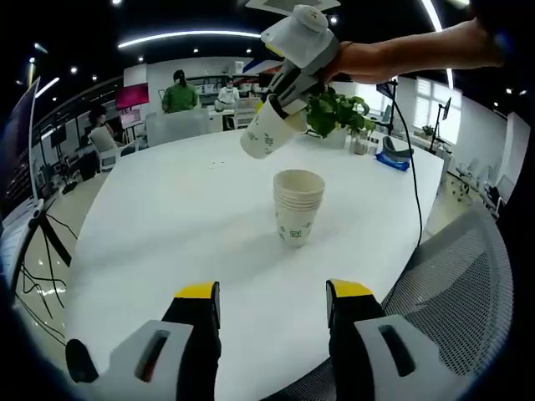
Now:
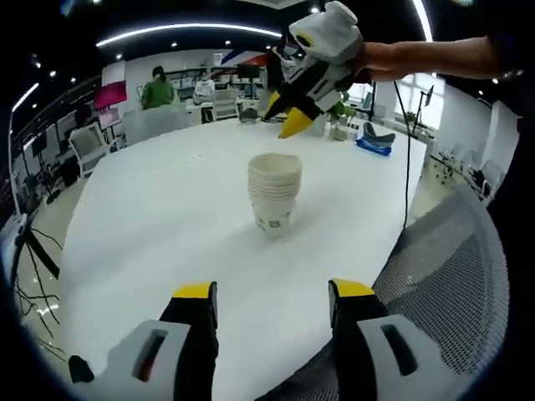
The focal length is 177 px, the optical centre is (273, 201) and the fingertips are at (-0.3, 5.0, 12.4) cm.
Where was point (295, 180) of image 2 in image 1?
[317, 194]
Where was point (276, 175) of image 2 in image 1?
[299, 189]
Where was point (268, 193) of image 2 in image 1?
[291, 204]
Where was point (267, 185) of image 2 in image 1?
[291, 197]
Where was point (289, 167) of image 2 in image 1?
[312, 182]
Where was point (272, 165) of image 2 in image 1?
[296, 179]
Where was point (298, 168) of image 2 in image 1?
[320, 184]
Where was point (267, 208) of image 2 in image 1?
[289, 218]
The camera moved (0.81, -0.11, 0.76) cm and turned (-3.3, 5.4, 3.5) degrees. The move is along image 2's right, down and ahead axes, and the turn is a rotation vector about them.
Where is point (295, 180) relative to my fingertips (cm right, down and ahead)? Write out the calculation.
In image 1: (317, 194)
Lens distortion: small
Without the rotation = (317, 194) rotated by (3.3, -5.4, -3.5) degrees = (299, 182)
Parallax in x = 299 - 295 = 4 px, too small to triangulate
Depth: about 22.8 cm
Right of the camera = (x - centre x) * depth / focal length = (295 - 273) * 22.8 / 177 = 2.8 cm
Down from the camera = (y - centre y) * depth / focal length = (180 - 201) * 22.8 / 177 = -2.7 cm
Offset = (right, down, depth) - fingertips = (2.8, -2.7, 22.8) - (-0.3, 5.0, 12.4) = (3.1, -7.7, 10.4) cm
Between the fingers? no
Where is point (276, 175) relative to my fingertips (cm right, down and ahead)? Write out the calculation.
In image 1: (299, 189)
Lens distortion: small
Without the rotation = (299, 189) rotated by (3.3, -5.4, -3.5) degrees = (281, 178)
Parallax in x = 281 - 276 = 5 px, too small to triangulate
Depth: about 21.7 cm
Right of the camera = (x - centre x) * depth / focal length = (276 - 273) * 21.7 / 177 = 0.4 cm
Down from the camera = (y - centre y) * depth / focal length = (175 - 201) * 21.7 / 177 = -3.2 cm
Offset = (right, down, depth) - fingertips = (0.4, -3.2, 21.7) - (-0.3, 5.0, 12.4) = (0.7, -8.2, 9.3) cm
Between the fingers? no
